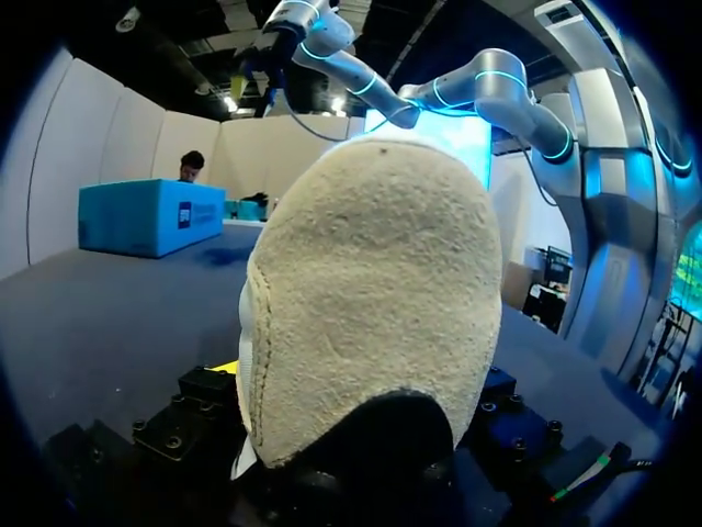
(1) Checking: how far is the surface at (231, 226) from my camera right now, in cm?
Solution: The depth is 84.1 centimeters.
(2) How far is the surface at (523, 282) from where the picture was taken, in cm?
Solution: About 227.0 centimeters from the camera.
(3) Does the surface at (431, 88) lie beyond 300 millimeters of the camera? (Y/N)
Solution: Y
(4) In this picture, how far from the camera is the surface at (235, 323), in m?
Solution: It's 0.189 meters away.
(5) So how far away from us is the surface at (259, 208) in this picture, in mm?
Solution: It's about 1766 millimeters away.
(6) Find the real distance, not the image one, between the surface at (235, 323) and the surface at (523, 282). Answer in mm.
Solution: Looks like 3072 millimeters.
